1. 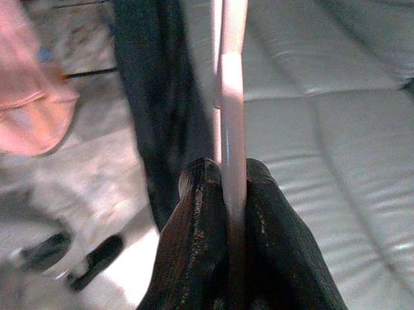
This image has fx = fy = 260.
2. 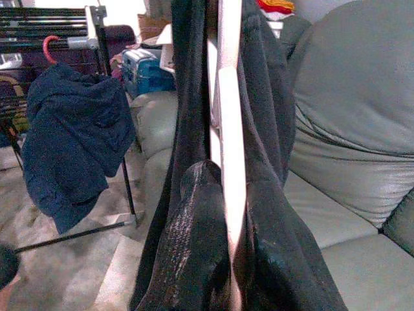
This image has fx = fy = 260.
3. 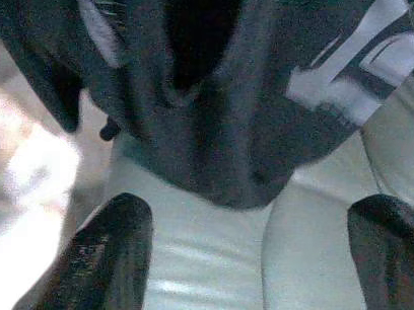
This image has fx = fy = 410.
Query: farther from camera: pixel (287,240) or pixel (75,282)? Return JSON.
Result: {"result": "pixel (287,240)"}
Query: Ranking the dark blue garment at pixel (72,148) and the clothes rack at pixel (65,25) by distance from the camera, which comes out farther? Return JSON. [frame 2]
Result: {"result": "clothes rack"}
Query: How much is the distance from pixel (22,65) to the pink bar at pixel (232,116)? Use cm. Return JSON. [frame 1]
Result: {"result_cm": 94.9}
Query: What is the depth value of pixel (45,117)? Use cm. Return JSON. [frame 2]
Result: {"result_cm": 55.9}
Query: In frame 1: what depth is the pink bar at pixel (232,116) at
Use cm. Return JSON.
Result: {"result_cm": 7.0}
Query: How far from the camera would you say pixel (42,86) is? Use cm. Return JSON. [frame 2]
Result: {"result_cm": 56.5}
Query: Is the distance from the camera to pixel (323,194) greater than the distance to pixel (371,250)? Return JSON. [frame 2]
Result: {"result": true}
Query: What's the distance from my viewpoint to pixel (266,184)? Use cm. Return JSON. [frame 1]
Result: {"result_cm": 7.0}
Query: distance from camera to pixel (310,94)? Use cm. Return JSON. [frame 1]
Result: {"result_cm": 63.8}
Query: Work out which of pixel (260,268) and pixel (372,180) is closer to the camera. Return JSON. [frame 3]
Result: {"result": "pixel (260,268)"}
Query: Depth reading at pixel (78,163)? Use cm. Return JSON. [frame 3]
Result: {"result_cm": 99.0}
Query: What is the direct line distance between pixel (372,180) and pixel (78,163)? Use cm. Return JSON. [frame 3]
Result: {"result_cm": 67.3}
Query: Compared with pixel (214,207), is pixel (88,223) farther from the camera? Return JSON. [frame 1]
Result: {"result": true}
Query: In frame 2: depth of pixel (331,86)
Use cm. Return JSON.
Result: {"result_cm": 81.1}
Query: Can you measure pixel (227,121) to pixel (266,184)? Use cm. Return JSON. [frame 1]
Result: {"result_cm": 2.0}
